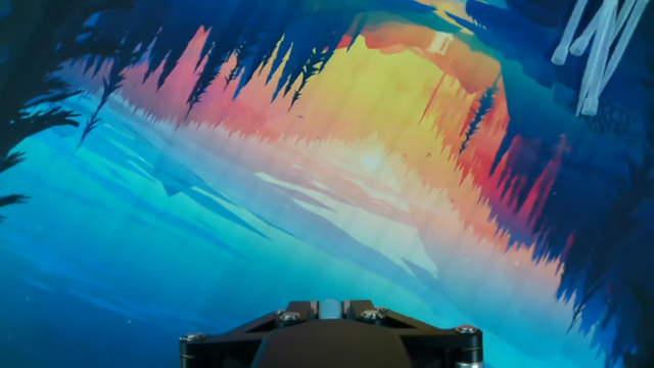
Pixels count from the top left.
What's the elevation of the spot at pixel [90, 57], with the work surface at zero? Its height is 0.0 cm.
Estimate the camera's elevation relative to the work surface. It's 54.6 cm up.
